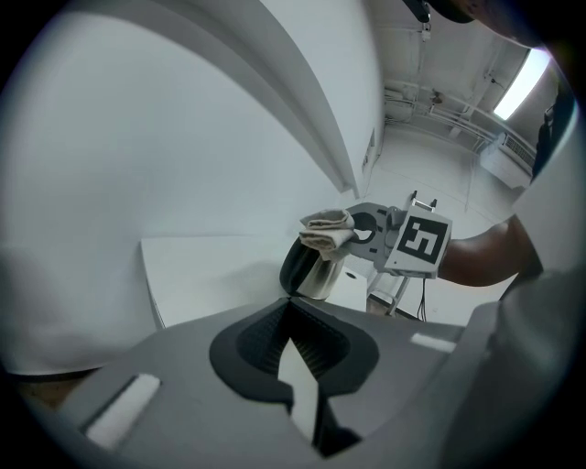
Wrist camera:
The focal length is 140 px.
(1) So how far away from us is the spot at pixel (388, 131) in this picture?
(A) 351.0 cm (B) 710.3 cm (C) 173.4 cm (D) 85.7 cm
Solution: (C)
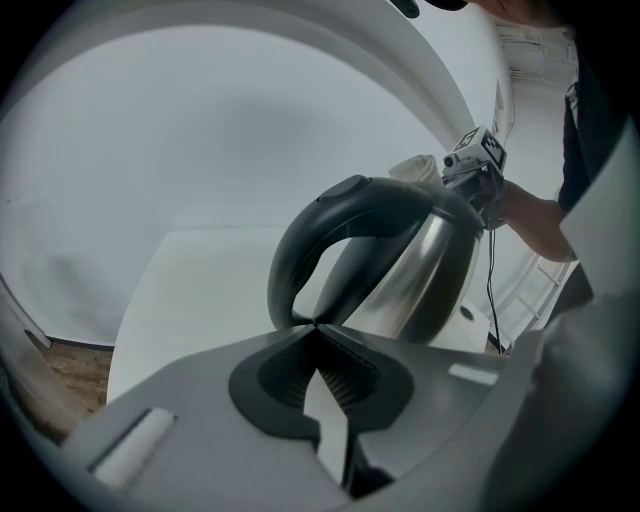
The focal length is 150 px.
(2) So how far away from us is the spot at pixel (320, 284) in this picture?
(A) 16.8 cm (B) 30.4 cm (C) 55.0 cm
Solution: (B)
